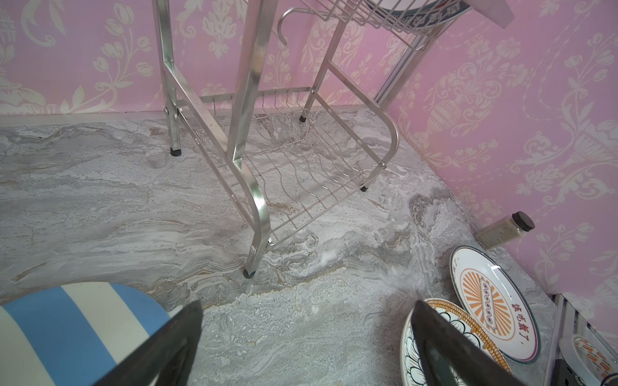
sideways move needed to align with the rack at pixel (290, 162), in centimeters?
About 2.8cm left, I think.
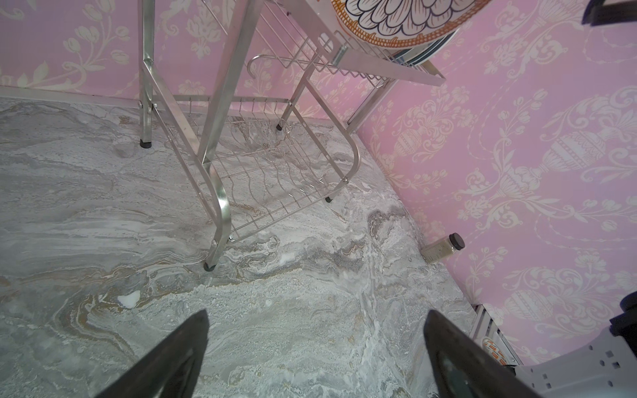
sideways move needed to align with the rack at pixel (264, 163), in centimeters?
About 11.2cm left, I think.
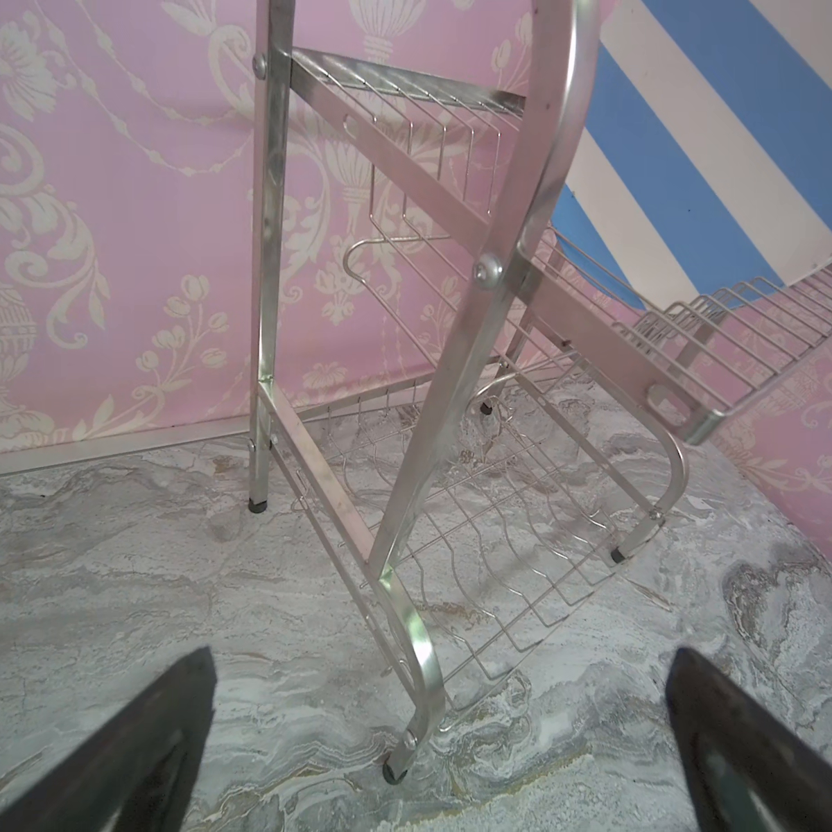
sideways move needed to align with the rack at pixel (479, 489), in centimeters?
About 4.9cm right, I think.
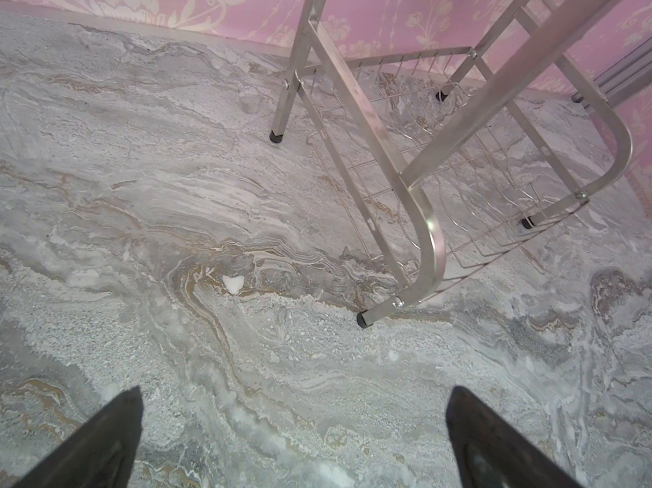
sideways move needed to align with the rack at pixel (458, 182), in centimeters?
About 24.2cm right, I think.
